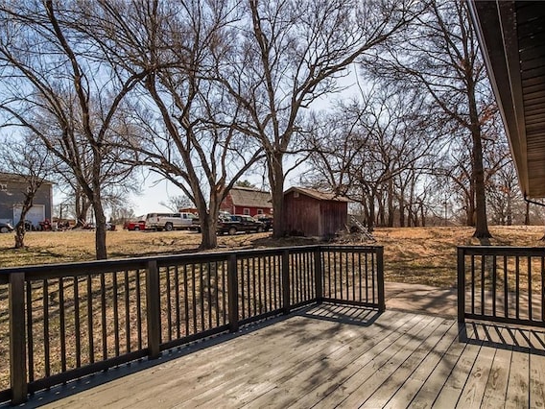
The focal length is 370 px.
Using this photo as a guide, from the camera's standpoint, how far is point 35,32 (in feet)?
27.5

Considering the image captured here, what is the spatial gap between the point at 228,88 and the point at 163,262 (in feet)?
30.4

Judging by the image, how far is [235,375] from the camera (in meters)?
2.79

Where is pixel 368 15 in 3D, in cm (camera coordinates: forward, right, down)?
(1237, 325, -634)

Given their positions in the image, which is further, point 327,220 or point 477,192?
point 327,220

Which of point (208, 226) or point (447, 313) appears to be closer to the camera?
point (447, 313)

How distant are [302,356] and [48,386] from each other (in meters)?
1.89

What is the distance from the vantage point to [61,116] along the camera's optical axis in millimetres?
9298

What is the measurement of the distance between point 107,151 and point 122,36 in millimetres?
3163

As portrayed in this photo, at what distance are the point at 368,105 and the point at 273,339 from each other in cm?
1180

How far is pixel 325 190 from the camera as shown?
66.3ft

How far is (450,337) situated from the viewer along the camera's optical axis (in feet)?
11.9

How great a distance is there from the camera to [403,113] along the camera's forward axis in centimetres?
1401

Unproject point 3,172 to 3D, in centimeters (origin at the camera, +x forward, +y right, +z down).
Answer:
(1386, -989, -118)

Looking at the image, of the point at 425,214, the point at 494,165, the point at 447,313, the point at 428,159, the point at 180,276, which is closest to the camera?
the point at 447,313

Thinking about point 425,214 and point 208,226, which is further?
point 425,214

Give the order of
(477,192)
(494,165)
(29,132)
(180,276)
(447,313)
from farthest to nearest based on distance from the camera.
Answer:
1. (494,165)
2. (477,192)
3. (29,132)
4. (180,276)
5. (447,313)

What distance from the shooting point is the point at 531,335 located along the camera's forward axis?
361cm

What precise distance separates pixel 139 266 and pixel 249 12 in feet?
36.7

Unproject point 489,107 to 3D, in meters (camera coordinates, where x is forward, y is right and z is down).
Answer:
(11.27, 6.71, -3.00)

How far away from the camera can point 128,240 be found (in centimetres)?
1746

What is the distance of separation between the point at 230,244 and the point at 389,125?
9.40m

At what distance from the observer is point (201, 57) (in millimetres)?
8879
